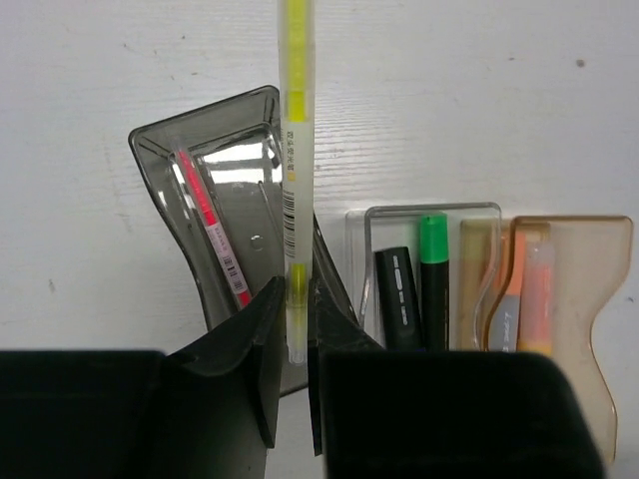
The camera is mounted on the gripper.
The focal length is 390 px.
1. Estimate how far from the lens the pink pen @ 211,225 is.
It's about 24.1 centimeters away.
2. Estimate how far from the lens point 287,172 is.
It's about 12.1 centimeters away.
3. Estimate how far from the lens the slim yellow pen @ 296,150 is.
It's about 11.6 centimeters away.
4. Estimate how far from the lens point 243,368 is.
It's about 6.6 centimeters away.
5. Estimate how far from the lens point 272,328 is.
It's about 9.6 centimeters away.
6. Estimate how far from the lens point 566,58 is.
It's about 28.6 centimeters away.
